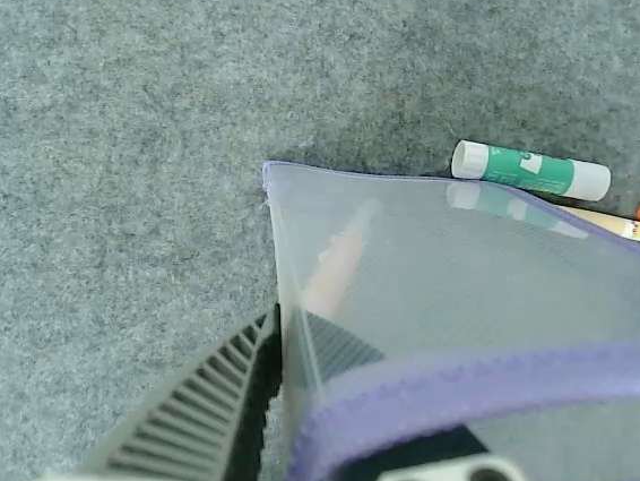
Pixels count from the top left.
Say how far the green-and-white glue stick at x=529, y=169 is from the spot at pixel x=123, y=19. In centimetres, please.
22.4

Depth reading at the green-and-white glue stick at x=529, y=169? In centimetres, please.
26.8

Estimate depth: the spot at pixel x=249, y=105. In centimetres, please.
27.0

